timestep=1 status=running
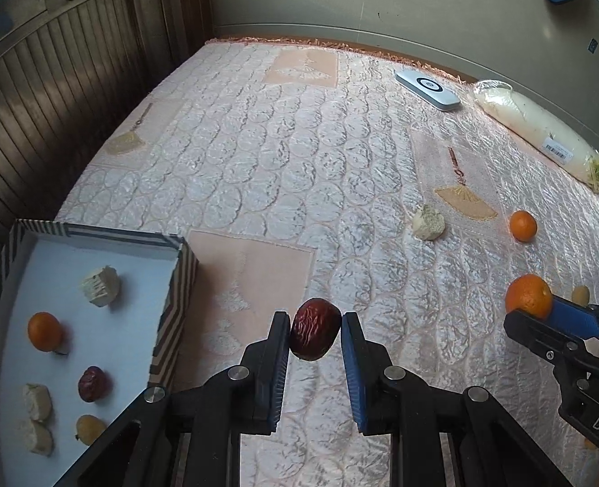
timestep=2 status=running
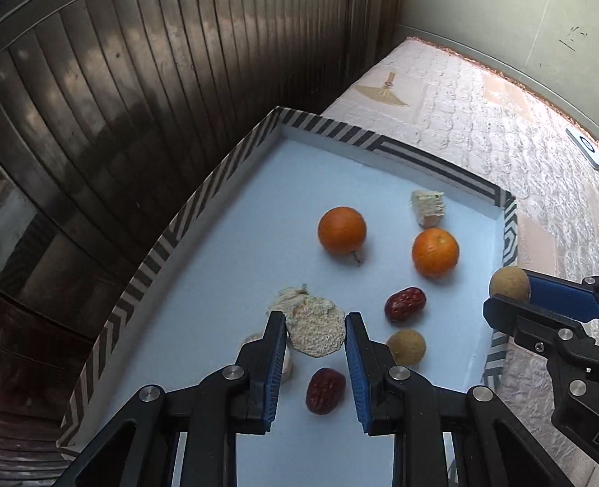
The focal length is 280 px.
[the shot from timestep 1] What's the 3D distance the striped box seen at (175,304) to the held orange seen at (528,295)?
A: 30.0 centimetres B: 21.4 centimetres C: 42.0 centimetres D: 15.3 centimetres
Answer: B
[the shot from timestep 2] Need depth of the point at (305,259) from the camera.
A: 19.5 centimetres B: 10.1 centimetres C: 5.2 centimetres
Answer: A
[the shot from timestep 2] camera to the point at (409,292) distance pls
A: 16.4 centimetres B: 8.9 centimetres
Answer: A
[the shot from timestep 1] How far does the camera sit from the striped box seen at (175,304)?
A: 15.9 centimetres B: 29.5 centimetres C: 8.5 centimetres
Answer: A
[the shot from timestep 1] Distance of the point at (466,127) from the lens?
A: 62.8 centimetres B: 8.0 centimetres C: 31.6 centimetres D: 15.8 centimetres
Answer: C
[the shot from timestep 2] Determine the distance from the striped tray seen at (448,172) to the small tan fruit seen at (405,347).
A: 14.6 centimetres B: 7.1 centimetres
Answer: A
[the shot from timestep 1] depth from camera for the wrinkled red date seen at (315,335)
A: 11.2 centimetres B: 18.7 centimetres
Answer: A
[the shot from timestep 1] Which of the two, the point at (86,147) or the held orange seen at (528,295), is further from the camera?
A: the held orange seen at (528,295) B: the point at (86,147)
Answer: B
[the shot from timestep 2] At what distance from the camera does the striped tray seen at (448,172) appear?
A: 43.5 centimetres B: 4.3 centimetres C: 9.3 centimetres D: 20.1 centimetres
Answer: D
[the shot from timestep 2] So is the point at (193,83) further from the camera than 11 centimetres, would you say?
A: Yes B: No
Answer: A
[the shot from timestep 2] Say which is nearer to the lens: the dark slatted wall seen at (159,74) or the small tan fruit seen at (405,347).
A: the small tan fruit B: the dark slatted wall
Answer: A
